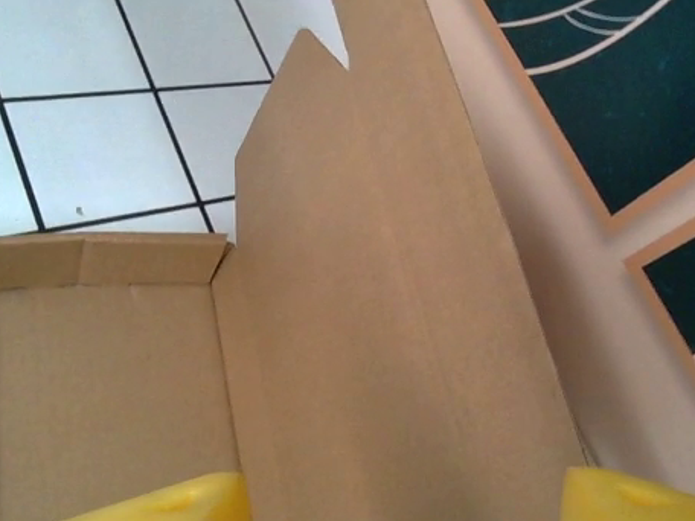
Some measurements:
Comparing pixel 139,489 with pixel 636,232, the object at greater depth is pixel 636,232.
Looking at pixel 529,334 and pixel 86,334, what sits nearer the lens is pixel 529,334.
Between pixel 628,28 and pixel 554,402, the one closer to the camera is pixel 554,402.
